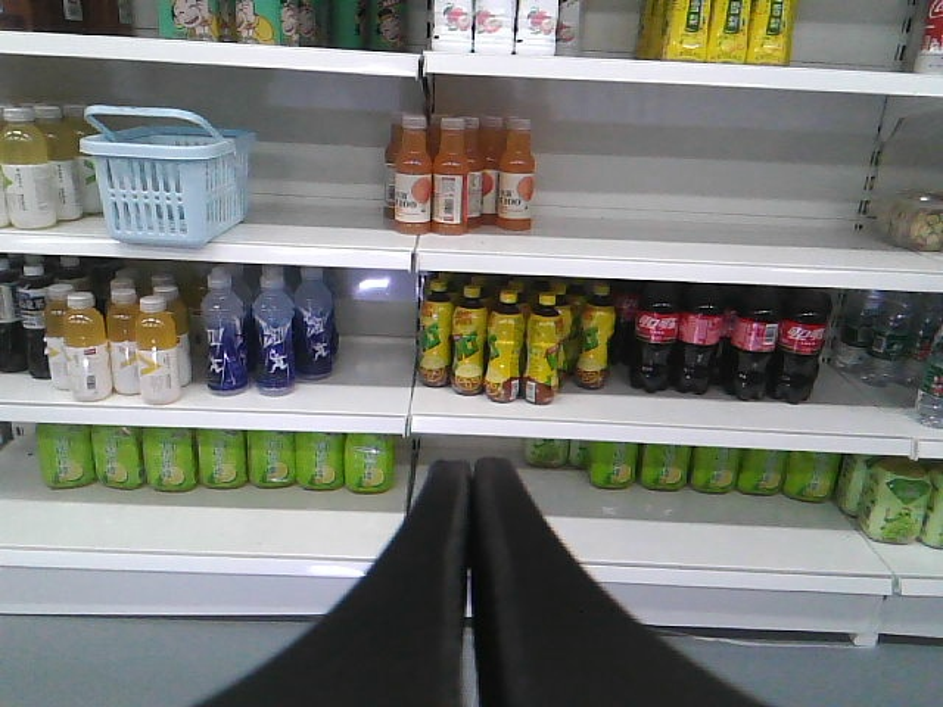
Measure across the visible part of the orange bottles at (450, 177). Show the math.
Real span ≈ 19.4 cm
Opposite edges: (450, 117), (450, 233)
Span in the image = 233 - 117 = 116 px
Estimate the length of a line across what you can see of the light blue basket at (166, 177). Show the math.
Real span ≈ 25.0 cm
Opposite edges: (95, 174), (248, 181)
Span in the image = sqrt((248 - 95)^2 + (181 - 174)^2) = 153 px
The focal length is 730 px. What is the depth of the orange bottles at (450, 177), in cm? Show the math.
Depth = focal length * real span / span in the image = 730 * 19.4 / 116 = 122.1 cm
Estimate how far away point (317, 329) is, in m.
1.367
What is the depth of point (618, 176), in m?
1.460
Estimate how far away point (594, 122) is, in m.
1.427
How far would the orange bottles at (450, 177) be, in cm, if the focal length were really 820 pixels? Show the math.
Depth = focal length * real span / span in the image = 820 * 19.4 / 116 = 137.1 cm
